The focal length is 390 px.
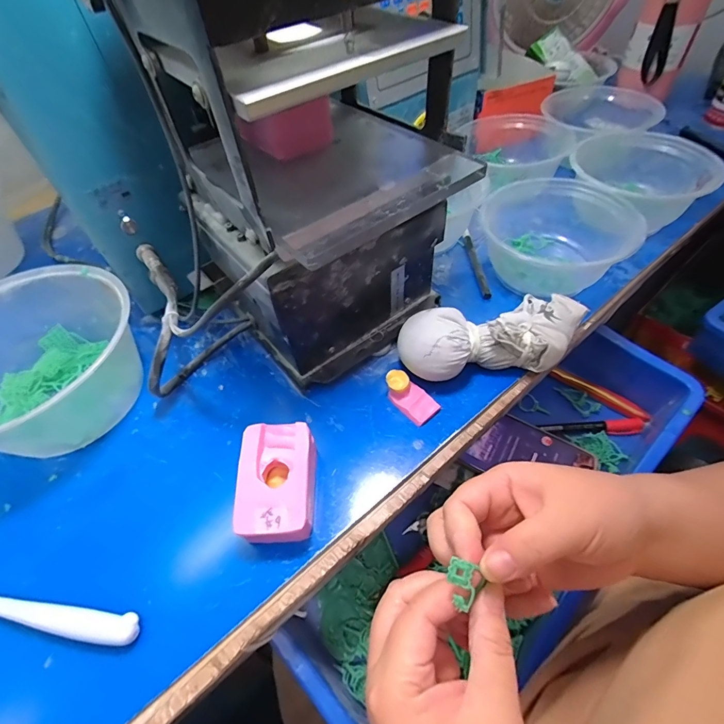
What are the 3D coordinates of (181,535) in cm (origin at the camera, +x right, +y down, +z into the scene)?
(-12.3, 11.8, 26.5)

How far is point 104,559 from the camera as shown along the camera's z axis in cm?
25.7

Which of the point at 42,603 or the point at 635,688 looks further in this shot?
the point at 42,603

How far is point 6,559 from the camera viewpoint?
260mm

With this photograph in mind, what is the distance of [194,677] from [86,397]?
0.699 feet

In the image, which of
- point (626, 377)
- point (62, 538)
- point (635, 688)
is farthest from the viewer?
point (626, 377)

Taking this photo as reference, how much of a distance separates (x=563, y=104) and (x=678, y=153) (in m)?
0.19

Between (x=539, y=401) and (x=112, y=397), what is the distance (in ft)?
1.43

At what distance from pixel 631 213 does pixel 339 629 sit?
0.45 meters

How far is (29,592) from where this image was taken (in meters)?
0.24

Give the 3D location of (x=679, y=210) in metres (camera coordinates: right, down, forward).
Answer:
(0.302, -0.144, 0.371)

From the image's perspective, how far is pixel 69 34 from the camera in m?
0.24

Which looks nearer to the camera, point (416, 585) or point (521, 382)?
point (416, 585)

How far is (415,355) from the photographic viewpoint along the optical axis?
297 millimetres

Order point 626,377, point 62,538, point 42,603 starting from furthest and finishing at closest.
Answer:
point 626,377
point 62,538
point 42,603

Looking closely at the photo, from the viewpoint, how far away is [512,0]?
62.0 cm

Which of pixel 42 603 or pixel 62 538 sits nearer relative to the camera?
pixel 42 603

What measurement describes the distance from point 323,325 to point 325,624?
26.0 centimetres

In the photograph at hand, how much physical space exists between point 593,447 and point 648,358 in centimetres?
10.6

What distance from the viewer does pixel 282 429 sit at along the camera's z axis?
0.27 metres

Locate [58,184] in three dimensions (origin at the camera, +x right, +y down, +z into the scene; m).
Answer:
(-0.217, -0.127, 0.278)

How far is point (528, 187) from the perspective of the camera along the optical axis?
39.1cm

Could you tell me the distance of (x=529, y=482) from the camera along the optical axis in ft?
0.70
